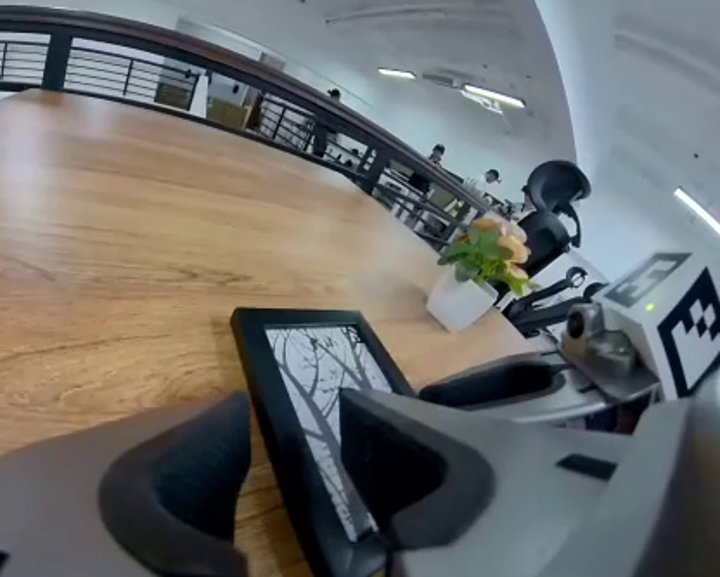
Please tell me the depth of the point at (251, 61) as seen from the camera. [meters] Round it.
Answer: 0.57 m.
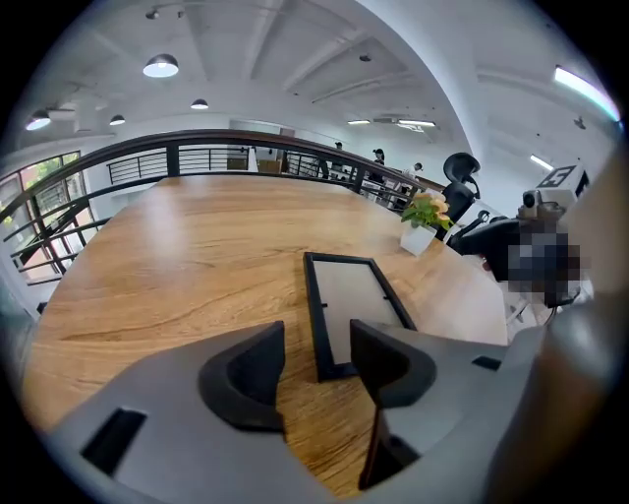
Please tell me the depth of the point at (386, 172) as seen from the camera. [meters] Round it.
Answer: 1.20 m.
